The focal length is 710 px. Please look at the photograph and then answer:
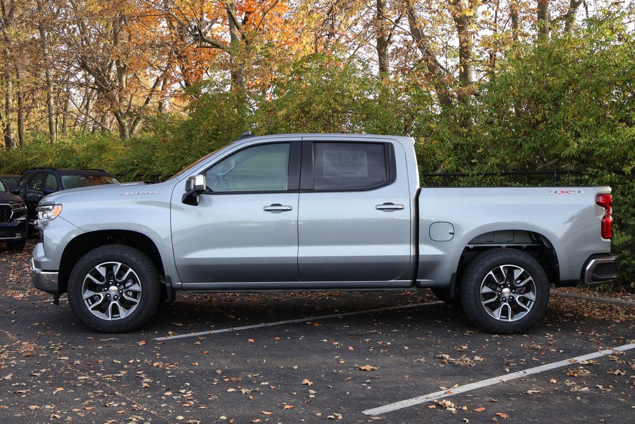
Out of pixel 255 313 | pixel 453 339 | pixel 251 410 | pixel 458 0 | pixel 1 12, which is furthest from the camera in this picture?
pixel 1 12

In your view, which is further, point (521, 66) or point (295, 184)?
point (521, 66)

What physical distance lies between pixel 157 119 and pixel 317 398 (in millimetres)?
16244

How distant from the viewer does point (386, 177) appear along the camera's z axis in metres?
7.40

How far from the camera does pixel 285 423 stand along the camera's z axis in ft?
15.7

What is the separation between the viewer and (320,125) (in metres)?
12.5

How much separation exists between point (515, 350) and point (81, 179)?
13177 millimetres

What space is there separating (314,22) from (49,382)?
14.2 metres

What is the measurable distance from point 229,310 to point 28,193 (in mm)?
11169

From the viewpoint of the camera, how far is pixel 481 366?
6180mm

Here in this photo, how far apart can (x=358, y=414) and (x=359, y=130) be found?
785 centimetres

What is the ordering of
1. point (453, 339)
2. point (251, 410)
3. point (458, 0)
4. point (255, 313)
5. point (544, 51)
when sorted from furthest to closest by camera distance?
point (458, 0), point (544, 51), point (255, 313), point (453, 339), point (251, 410)

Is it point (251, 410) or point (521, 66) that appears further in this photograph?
point (521, 66)

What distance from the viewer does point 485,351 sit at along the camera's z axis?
671 cm

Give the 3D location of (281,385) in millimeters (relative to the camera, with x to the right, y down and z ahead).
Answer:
(-280, 1363, 5605)

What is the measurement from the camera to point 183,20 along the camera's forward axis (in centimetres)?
2831

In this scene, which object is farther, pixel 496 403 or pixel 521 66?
pixel 521 66

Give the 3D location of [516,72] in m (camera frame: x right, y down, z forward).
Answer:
(2.89, -2.03, 10.38)

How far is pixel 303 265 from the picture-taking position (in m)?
7.23

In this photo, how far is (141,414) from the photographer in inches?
193

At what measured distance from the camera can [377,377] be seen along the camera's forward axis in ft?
19.2

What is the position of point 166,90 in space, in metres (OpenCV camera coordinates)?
(-7.47, -6.01, 35.31)

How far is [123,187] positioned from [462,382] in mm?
3984
